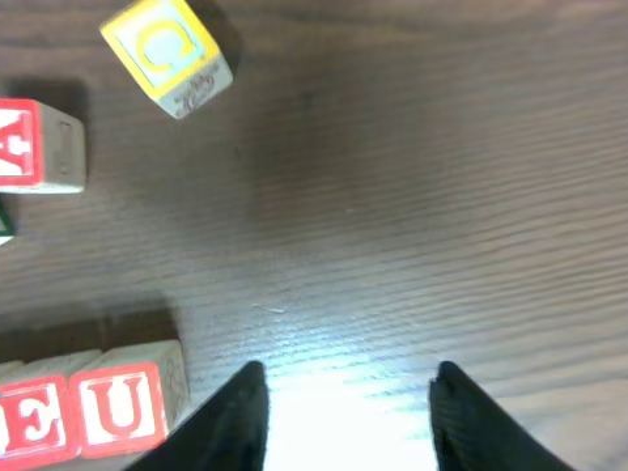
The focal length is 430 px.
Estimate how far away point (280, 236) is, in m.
0.182
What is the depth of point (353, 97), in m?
0.183
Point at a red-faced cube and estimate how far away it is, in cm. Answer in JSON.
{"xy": [12, 139], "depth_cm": 14.2}
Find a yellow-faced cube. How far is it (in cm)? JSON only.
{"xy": [155, 33], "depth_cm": 14.5}
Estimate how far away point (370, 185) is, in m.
0.185
